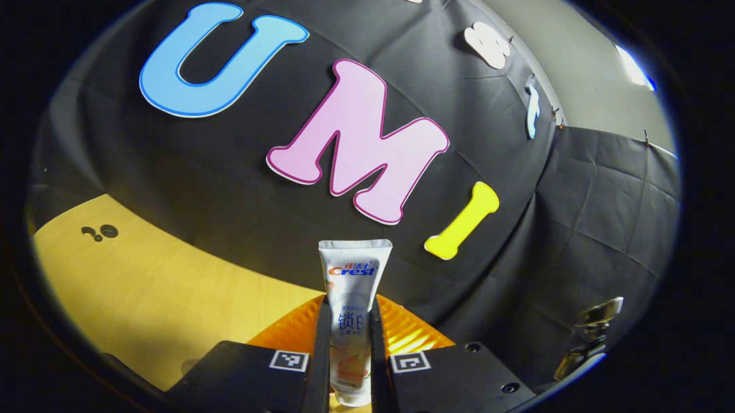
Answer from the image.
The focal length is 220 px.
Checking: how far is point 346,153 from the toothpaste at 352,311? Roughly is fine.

39 cm

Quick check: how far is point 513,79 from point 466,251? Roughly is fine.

79 cm

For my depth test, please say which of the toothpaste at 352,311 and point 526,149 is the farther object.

point 526,149

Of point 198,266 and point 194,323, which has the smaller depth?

point 194,323

